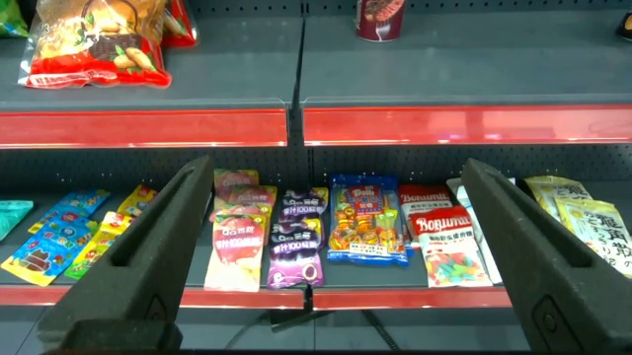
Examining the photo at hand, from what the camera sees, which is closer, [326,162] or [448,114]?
[448,114]

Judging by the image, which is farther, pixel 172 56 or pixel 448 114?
pixel 172 56

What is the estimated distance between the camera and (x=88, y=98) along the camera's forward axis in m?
0.36

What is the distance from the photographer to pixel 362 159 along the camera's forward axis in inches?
30.81

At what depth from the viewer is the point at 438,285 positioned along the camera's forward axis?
63.0 cm

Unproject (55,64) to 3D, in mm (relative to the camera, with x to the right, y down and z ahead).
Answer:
(-316, -147, 386)

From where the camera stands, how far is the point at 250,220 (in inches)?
27.73

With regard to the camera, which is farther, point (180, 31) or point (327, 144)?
point (180, 31)

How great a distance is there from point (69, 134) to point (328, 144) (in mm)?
297

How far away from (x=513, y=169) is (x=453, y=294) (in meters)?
0.38

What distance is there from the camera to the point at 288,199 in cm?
77.9

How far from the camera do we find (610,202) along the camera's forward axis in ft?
2.54

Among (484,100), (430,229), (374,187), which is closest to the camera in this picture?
(484,100)

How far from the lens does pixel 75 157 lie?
0.81 meters

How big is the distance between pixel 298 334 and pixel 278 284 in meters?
0.42

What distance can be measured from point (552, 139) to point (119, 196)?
921 mm

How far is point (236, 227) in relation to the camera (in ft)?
2.28

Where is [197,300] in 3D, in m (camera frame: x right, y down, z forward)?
(-0.236, 0.229, 0.640)

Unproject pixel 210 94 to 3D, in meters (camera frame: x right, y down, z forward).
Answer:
(-0.121, -0.104, 0.366)

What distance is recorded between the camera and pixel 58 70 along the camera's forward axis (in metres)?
0.39

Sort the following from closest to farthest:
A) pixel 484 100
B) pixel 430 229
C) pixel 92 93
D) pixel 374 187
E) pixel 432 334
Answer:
pixel 484 100 → pixel 92 93 → pixel 430 229 → pixel 374 187 → pixel 432 334

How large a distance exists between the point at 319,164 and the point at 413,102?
0.47 meters

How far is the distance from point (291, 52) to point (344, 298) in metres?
0.46
